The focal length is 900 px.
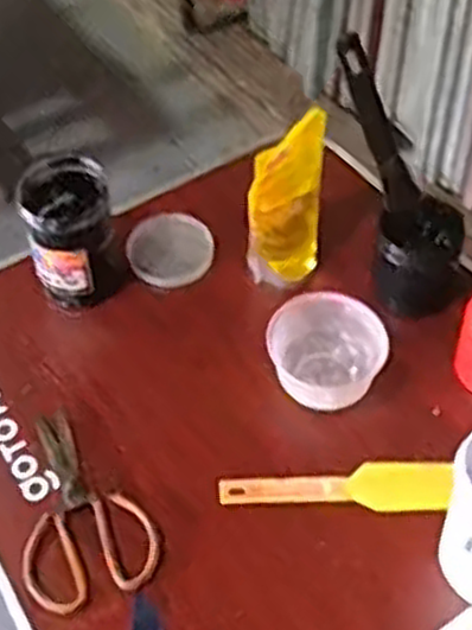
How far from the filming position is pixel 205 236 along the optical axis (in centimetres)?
104.3

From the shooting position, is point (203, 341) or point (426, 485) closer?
point (426, 485)

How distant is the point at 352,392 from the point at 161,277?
0.258 metres

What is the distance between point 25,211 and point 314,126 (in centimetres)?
30.3

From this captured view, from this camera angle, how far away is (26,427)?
35.52 inches

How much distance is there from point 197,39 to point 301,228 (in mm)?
1575

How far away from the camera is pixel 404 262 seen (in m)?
0.950

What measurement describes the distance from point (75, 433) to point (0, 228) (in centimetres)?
127.5

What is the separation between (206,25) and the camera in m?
2.375

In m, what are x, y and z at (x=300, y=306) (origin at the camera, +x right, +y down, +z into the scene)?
(0.064, -0.009, 0.905)

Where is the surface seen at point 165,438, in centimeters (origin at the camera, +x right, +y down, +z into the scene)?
(-6.9, 11.9, 88.3)

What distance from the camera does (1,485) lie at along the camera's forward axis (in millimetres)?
859

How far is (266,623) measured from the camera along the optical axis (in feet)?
2.563

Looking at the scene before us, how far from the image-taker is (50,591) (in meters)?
0.797

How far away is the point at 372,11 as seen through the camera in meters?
1.851

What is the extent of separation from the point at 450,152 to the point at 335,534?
1.186 meters

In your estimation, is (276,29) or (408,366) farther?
(276,29)

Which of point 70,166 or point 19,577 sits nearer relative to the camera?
point 19,577

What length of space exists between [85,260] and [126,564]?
1.025ft

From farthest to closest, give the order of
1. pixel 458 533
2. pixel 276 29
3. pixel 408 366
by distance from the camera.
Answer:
pixel 276 29
pixel 408 366
pixel 458 533

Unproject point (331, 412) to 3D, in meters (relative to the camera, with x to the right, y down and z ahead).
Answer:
(0.095, 0.096, 0.919)

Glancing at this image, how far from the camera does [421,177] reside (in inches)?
75.00

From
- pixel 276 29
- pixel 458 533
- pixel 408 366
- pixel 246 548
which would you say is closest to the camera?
pixel 458 533
